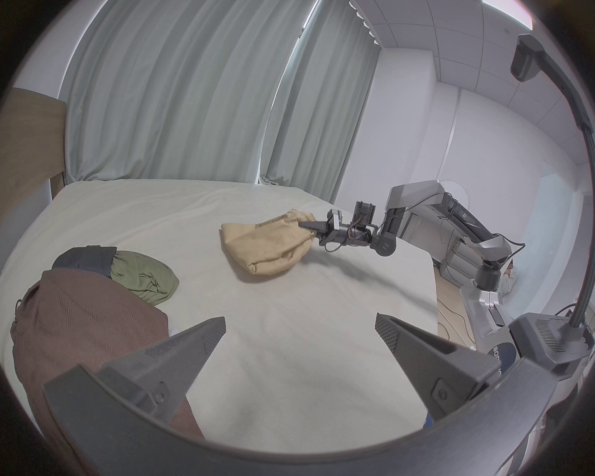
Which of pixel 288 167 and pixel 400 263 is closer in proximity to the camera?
pixel 400 263

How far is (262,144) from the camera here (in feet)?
4.00

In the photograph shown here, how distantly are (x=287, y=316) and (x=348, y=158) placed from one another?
7.545ft

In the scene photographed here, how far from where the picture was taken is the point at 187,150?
862mm

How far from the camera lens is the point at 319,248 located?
55.0 cm

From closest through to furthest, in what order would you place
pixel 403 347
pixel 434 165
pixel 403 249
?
pixel 403 347, pixel 403 249, pixel 434 165

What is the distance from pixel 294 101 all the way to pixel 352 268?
4.774ft

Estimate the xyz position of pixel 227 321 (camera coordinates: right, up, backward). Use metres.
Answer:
(-0.113, -0.136, -0.230)

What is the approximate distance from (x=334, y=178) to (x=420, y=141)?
1.47m

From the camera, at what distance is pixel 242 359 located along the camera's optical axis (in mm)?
186

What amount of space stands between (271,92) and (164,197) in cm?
113.4

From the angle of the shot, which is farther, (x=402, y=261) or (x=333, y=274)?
(x=402, y=261)

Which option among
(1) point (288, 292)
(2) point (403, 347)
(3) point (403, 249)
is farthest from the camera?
(3) point (403, 249)

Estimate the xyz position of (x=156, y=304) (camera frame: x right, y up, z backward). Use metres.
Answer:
(-0.235, -0.111, -0.200)

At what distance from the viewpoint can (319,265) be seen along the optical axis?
460 mm

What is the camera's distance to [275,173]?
145.9 centimetres

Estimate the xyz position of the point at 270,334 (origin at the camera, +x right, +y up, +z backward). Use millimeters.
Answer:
(-44, -157, -236)

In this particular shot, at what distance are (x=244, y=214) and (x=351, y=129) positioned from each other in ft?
6.60

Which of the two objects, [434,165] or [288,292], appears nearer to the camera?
[288,292]

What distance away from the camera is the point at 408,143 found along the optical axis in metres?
1.60

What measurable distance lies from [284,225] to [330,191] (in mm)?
1930

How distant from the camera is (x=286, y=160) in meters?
1.46

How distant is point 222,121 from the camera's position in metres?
0.91
